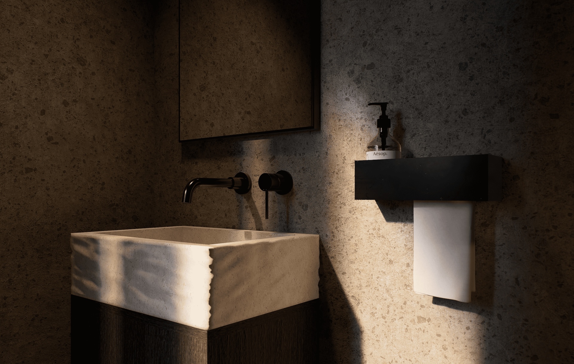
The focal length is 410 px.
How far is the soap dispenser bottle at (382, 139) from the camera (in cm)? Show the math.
Edge pixels: (383, 102), (383, 159)
Actual size ≈ 13.9 cm
Size in pixels = 159 − 102 = 57 px
Distance from the camera = focal length × actual size / size in pixels = 410 × 13.9 / 57 = 100.0 cm
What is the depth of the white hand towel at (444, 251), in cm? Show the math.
Edge pixels: (444, 201), (443, 298)
Actual size ≈ 21.3 cm
Size in pixels = √((444 − 443)² + (298 − 201)²) = 97 px
Distance from the camera = focal length × actual size / size in pixels = 410 × 21.3 / 97 = 90.0 cm
